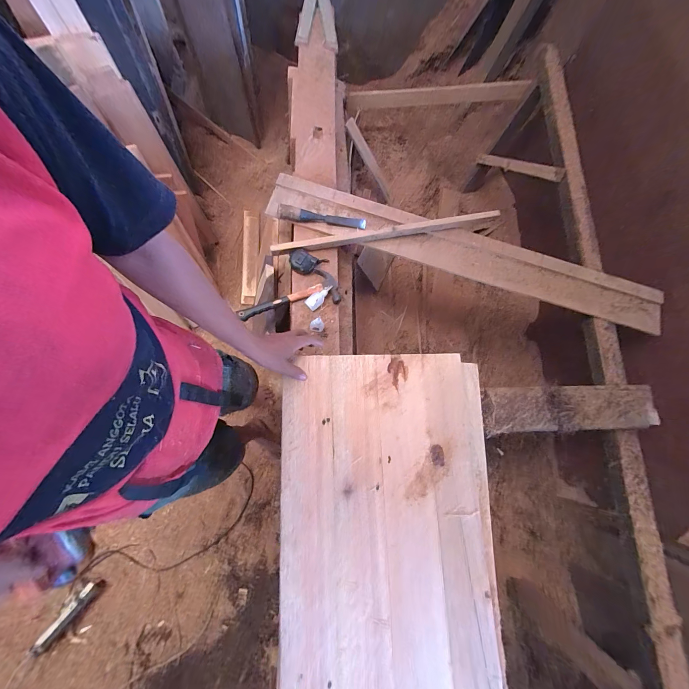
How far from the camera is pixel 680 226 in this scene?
105.7 centimetres

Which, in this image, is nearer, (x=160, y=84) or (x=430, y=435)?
(x=430, y=435)

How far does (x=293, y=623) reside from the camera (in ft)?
1.681

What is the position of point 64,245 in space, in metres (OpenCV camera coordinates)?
(-0.180, -0.063, 0.188)

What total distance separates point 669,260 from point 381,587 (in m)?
1.498

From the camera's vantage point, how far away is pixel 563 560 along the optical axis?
129.4cm

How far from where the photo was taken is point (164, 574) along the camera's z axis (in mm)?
1257

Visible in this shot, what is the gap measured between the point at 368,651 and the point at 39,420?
25.75 inches

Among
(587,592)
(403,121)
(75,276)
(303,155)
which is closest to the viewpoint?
(75,276)

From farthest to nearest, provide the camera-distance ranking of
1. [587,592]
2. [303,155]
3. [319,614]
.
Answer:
[587,592] > [303,155] > [319,614]

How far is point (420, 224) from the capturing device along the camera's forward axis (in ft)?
2.861

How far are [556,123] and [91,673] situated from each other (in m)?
3.158

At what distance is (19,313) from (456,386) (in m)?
0.678

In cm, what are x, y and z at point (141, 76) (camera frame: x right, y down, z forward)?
(-77.0, -101.6, 110.9)

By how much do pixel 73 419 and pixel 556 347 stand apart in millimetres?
1769

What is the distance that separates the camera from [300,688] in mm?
500

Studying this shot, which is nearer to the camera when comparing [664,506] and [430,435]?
[430,435]

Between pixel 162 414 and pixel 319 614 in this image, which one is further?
pixel 319 614

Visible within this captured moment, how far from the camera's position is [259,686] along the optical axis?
1.163 meters

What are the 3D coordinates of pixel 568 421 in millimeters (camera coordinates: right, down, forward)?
(604, 208, 791)

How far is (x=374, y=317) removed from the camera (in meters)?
1.339

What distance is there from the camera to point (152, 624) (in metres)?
1.232

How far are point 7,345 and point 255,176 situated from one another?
5.859ft
